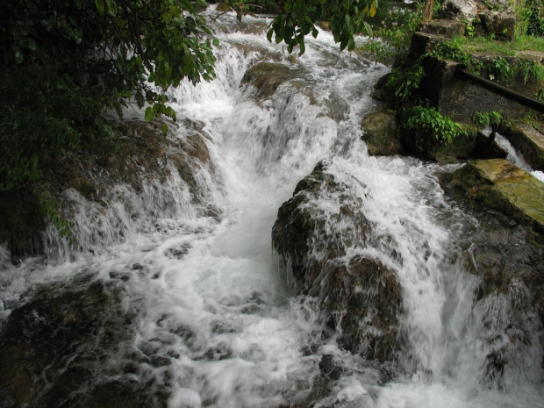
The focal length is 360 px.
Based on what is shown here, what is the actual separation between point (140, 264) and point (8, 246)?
1.70 metres

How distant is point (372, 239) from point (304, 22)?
296 centimetres

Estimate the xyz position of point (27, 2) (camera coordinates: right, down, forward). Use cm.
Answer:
(-274, -227, 407)

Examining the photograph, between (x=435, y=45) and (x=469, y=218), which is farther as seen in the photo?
(x=435, y=45)

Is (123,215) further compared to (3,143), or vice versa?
(123,215)

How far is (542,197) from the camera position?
4.82 m

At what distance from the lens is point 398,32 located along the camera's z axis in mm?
8484

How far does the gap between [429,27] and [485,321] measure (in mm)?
6173

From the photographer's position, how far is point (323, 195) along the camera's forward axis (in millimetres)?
4879

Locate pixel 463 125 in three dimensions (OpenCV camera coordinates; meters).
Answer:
(3.51, -1.45, 6.64)

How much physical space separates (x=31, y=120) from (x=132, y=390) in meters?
2.73

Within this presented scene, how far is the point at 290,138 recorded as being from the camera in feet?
24.1

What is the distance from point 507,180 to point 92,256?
5.97m

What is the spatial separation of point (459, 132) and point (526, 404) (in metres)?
4.56

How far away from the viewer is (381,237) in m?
4.54

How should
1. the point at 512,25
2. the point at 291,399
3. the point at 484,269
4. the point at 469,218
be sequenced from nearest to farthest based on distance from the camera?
the point at 291,399
the point at 484,269
the point at 469,218
the point at 512,25

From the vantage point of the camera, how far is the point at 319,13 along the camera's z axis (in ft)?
7.36

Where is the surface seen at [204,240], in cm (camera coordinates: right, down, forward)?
(-104, 56, 552)

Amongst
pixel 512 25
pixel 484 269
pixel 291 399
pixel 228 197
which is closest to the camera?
pixel 291 399

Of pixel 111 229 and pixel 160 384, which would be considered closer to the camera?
pixel 160 384

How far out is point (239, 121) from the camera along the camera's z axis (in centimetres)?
789

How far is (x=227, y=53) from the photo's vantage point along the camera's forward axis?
31.4 ft

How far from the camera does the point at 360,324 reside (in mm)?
3881
